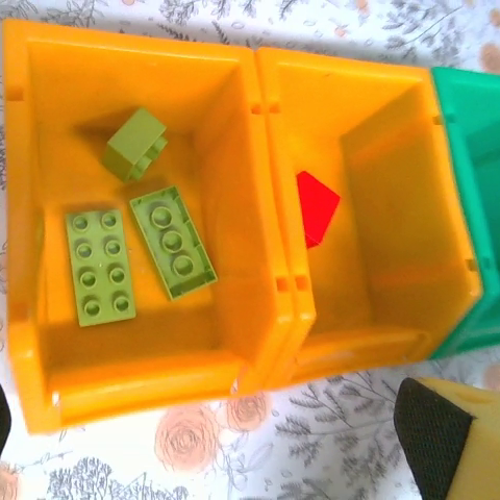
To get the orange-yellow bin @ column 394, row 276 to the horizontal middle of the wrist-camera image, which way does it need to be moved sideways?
Left.
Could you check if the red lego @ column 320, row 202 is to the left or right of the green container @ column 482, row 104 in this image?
Left.
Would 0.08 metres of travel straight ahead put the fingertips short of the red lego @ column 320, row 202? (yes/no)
Yes.
